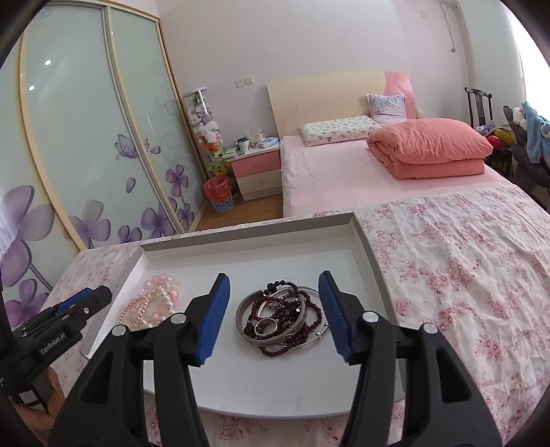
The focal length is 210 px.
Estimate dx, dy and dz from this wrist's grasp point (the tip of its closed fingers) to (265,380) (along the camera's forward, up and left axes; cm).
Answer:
(1.1, -9.3, 0.9)

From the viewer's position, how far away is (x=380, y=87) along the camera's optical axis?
1584 mm

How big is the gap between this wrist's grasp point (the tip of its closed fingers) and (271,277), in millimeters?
109

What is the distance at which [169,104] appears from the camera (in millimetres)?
1618

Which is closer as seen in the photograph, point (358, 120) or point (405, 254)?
point (405, 254)

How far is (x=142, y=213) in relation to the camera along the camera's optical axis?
1234 mm

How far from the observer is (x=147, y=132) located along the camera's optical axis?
1.305m

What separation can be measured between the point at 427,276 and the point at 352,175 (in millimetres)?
975

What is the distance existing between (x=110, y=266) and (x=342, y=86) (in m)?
2.143

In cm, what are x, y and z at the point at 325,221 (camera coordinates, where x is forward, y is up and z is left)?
(25.5, 0.2, -6.2)

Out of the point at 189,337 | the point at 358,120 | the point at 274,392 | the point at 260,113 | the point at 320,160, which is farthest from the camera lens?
the point at 260,113

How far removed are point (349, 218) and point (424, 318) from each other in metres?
0.147

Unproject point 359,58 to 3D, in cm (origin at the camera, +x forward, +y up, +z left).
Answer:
(149.6, 161.8, -83.9)

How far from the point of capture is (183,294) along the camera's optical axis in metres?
0.239

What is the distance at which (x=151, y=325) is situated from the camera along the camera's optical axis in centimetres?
19.0

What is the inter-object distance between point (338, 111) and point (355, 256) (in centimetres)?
197.2

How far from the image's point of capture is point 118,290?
23.3 cm

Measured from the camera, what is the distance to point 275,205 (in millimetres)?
1867

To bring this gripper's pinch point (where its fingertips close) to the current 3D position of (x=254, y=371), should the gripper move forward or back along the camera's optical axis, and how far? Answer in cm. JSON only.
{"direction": "forward", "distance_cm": 2.0}

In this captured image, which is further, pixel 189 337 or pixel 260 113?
pixel 260 113

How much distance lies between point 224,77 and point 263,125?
651 millimetres

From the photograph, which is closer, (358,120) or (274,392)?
(274,392)

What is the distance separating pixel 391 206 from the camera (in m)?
0.289

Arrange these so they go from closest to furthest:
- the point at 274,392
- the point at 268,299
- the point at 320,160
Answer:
the point at 274,392 < the point at 268,299 < the point at 320,160

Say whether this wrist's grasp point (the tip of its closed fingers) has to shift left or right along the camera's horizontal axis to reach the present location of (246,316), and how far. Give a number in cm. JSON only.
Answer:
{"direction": "left", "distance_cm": 2.9}

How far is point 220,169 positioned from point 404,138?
1654 mm

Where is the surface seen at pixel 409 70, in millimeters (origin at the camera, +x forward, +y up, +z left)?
(1466, 1633, -1442)
